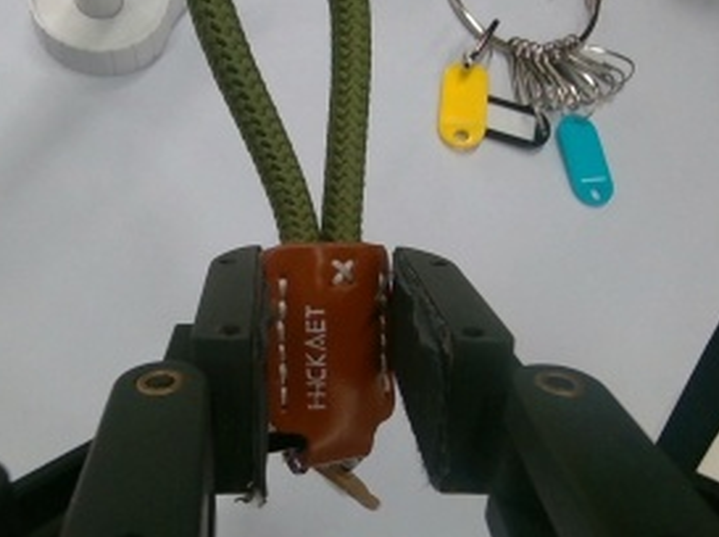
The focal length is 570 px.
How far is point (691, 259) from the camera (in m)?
0.28
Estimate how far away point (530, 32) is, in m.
0.29
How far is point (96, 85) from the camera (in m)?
0.25
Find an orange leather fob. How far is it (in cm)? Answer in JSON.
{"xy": [327, 375], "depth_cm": 9.7}
